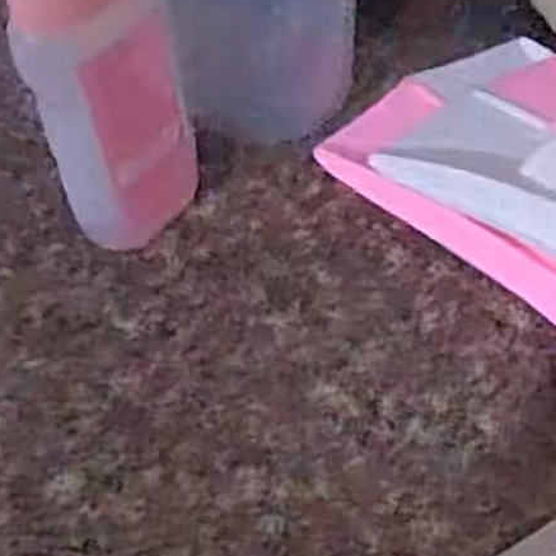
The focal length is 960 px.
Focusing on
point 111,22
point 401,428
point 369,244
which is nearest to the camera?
point 111,22

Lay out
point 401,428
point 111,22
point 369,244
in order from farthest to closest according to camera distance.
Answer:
point 369,244
point 401,428
point 111,22

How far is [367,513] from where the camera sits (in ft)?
1.28

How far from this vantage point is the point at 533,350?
43.3 cm

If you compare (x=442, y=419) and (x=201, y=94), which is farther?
(x=201, y=94)

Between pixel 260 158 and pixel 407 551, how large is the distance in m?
0.22

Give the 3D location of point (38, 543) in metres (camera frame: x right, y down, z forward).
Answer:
(-0.094, 0.106, 0.388)

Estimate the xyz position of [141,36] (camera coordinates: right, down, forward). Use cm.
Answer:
(-5.2, -9.3, 39.1)

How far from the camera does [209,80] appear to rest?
1.546 ft

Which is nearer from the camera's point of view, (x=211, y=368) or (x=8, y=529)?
(x=8, y=529)

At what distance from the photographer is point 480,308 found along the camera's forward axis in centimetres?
44.4

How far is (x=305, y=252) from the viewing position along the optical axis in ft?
1.52

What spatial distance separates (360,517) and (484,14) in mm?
304

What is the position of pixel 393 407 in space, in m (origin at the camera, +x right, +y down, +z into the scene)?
(0.051, 0.057, 0.417)

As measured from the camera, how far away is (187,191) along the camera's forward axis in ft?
1.57

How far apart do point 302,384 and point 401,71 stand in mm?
203

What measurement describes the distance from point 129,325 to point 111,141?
8.9 centimetres

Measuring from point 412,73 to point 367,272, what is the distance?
0.14 metres

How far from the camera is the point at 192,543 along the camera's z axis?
0.39 m

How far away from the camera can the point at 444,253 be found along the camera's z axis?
458mm

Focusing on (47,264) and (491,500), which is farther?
(47,264)

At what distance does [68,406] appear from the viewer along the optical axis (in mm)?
425

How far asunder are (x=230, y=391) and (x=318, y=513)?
2.68 inches
